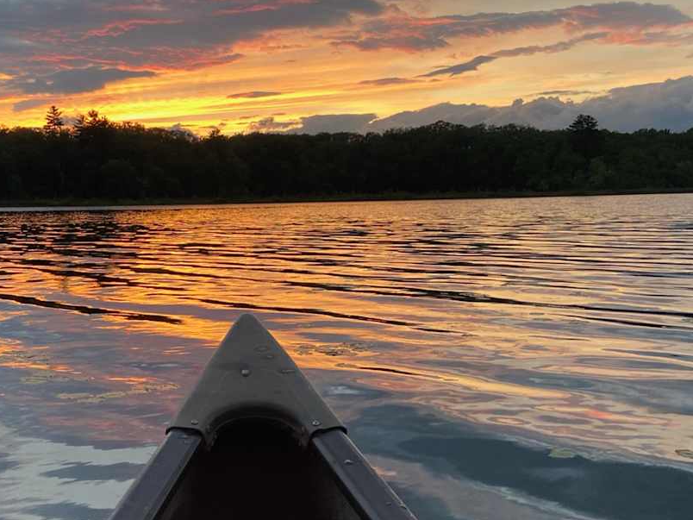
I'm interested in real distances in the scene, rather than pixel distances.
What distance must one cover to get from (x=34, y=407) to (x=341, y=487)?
469 centimetres

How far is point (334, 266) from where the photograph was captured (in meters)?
18.5

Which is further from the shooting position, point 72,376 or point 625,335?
point 625,335

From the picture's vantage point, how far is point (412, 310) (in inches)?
456

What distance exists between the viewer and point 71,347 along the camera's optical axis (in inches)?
349

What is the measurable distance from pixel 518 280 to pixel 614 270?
294cm

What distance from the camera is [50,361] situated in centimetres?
809

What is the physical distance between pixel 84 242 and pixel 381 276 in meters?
16.5

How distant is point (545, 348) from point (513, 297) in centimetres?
401

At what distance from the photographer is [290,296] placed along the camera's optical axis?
13.2 metres

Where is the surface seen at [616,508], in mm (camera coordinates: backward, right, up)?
(-4471, 1528, -1415)

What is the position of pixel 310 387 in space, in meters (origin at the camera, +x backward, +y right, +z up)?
(-3.26, -0.15, -0.55)

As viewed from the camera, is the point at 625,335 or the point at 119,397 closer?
the point at 119,397

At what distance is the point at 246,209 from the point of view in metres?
76.0

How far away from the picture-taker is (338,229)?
121 ft

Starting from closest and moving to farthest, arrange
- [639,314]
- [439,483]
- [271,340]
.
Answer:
[271,340] → [439,483] → [639,314]

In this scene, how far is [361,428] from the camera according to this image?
5939mm

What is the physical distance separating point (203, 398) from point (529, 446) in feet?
10.4

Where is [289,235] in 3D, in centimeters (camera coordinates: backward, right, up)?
(-3200, -240, 98)

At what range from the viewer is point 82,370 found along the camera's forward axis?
7706 millimetres

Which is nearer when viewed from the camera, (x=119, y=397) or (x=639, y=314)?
(x=119, y=397)

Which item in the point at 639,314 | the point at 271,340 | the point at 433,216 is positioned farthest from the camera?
the point at 433,216

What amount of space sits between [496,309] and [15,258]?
15.4 meters
